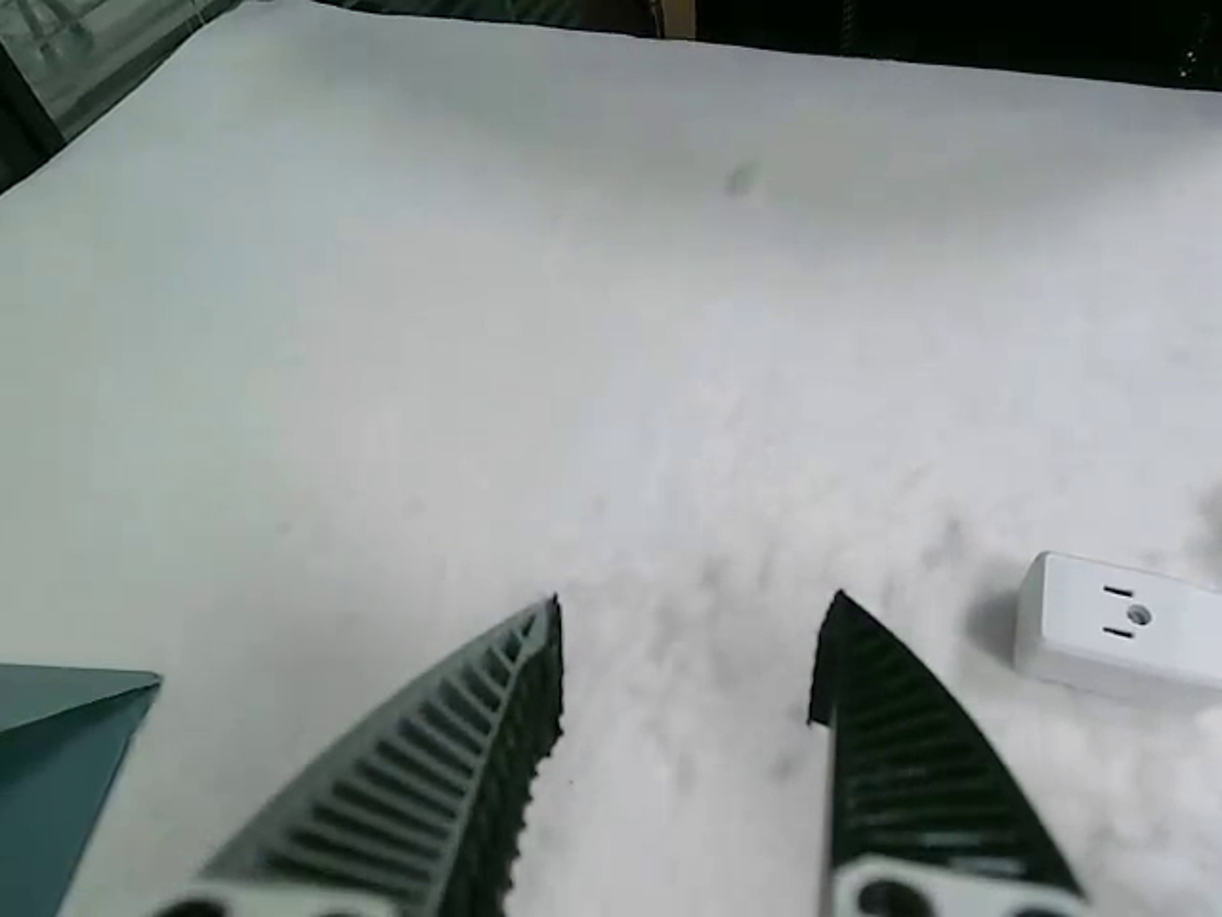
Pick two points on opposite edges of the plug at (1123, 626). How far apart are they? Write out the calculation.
Physical size ≈ 3.3 cm
Endpoints: (1109, 695), (1136, 569)
Size in the image = √((1136 - 1109)² + (695 - 569)²) = 129 px
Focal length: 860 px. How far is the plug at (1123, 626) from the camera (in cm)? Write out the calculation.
Distance = focal length · physical size / size in the image = 860 · 3.3 / 129 = 22.0 cm
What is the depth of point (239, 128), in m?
0.45
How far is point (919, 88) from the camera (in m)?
0.41
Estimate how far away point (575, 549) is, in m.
0.27
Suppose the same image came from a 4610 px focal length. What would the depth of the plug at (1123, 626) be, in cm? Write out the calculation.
Distance = focal length · physical size / size in the image = 4610 · 3.3 / 129 = 117.9 cm
